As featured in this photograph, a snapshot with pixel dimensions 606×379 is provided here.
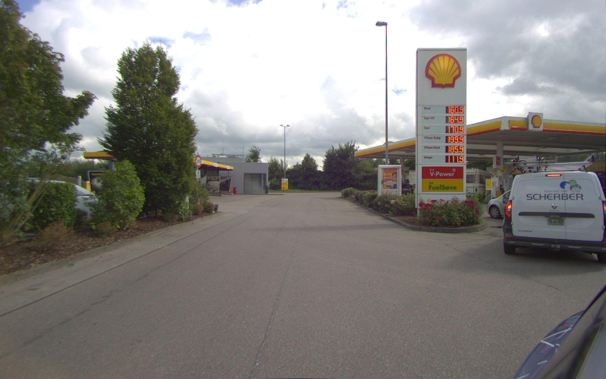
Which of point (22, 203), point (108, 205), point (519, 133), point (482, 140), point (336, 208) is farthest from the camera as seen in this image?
point (482, 140)

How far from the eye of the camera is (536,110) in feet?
67.5

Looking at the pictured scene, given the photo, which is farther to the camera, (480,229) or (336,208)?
(336,208)

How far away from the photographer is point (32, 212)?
6.94 metres

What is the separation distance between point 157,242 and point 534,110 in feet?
77.7

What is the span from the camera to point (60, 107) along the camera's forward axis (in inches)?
376

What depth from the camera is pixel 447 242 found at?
8608 millimetres

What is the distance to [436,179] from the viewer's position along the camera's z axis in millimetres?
13237

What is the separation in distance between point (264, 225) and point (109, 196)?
16.3ft

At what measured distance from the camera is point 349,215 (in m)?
15.5

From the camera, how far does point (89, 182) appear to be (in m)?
7.83

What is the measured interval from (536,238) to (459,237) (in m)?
3.21

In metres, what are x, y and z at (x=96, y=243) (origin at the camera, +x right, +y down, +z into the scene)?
(-4.40, 1.19, 6.80)

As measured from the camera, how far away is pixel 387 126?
21.4m

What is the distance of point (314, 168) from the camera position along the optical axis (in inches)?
2491

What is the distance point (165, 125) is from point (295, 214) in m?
7.67

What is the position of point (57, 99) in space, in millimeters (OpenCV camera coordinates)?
(-7161, -2479, 9294)

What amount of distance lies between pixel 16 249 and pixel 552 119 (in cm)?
2769

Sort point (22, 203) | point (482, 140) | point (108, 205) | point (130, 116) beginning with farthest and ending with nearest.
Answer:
point (482, 140), point (130, 116), point (108, 205), point (22, 203)

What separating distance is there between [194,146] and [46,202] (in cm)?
474

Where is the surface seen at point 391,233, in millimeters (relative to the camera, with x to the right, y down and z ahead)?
(2944, 1454, 9919)

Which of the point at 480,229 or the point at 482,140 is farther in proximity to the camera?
the point at 482,140

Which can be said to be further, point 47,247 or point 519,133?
point 519,133
